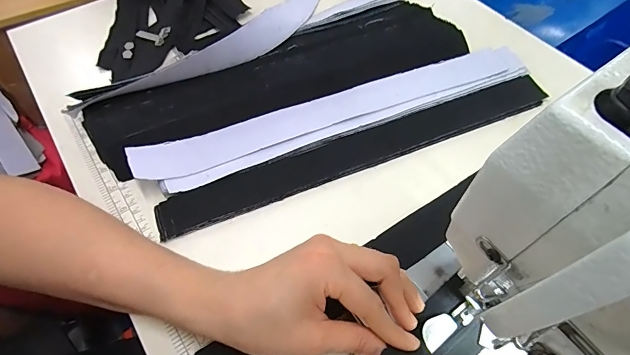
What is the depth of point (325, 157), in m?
0.348
